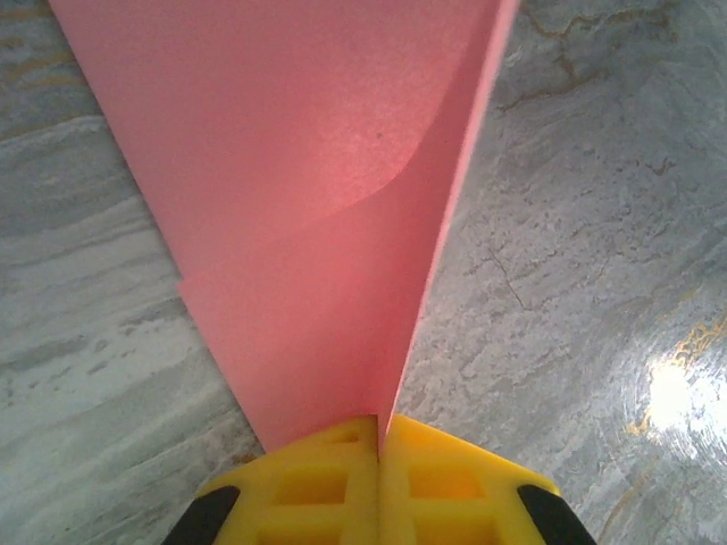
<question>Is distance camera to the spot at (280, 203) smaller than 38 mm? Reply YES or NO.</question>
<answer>NO</answer>
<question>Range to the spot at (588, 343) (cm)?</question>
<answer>The estimated depth of the spot at (588, 343) from the camera is 13.9 cm.</answer>
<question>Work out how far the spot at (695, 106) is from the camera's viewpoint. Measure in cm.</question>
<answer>The spot at (695, 106) has a depth from the camera of 16.0 cm.</answer>
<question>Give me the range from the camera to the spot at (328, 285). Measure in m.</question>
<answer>From the lens, the spot at (328, 285) is about 0.099 m away.</answer>
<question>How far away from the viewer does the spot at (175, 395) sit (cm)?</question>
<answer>The distance from the camera to the spot at (175, 395) is 8.8 cm.</answer>
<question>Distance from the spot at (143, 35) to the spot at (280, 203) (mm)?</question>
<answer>A straight line from the spot at (280, 203) to the spot at (143, 35) would be 39 mm long.</answer>
